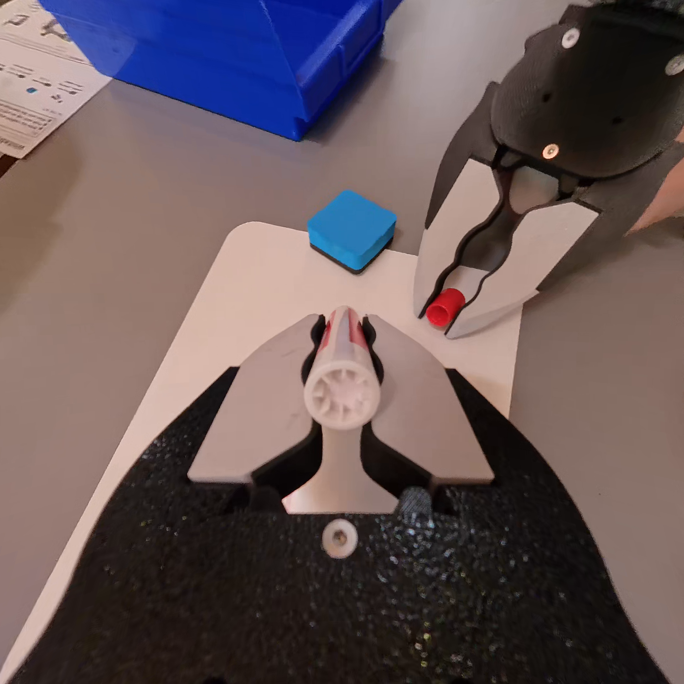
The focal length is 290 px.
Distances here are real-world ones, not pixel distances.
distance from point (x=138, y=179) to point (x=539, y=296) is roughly 0.35 m
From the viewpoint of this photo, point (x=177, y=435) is 0.07 m away.
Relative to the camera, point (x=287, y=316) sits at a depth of 0.21 m.
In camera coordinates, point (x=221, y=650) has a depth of 0.04 m.
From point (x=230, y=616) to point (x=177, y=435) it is 0.04 m.
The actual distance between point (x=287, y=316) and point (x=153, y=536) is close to 0.17 m.
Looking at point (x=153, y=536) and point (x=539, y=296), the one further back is point (x=539, y=296).
